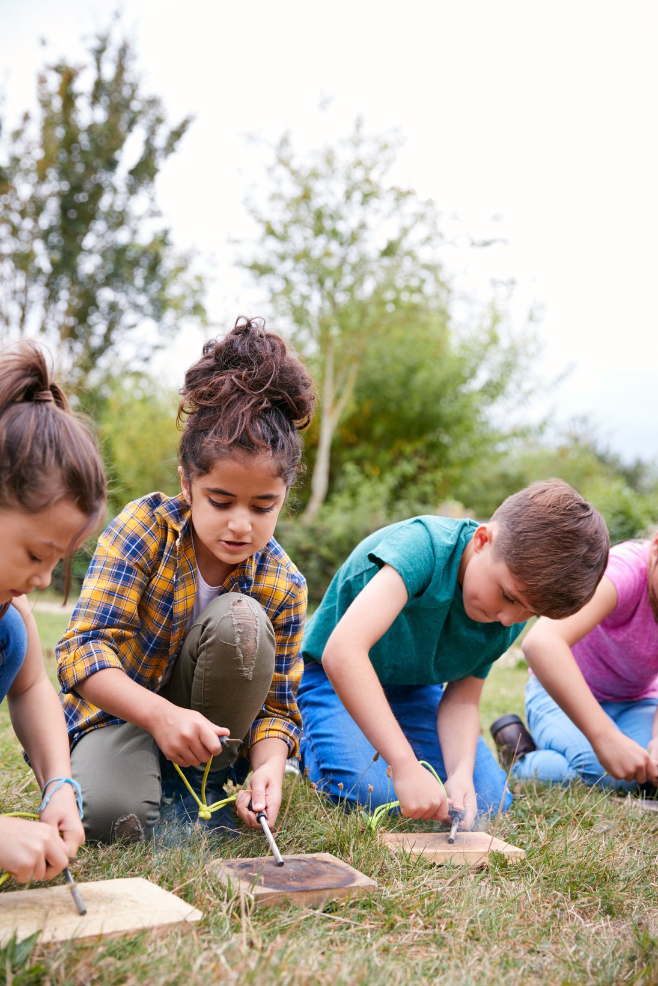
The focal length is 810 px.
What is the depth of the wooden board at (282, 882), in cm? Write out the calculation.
Opposite edges: (224, 884), (367, 876)
Physical size ≈ 32.2 cm
Size in pixels = √((367 - 224)² + (884 - 876)²) = 143 px
Distance from the camera = focal length × physical size / size in pixels = 810 × 32.2 / 143 = 182.4 cm
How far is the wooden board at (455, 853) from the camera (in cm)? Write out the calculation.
Opposite edges: (388, 848), (522, 849)
Physical size ≈ 36.3 cm
Size in pixels = √((522 - 388)² + (849 - 848)²) = 134 px
Distance from the camera = focal length × physical size / size in pixels = 810 × 36.3 / 134 = 219.4 cm
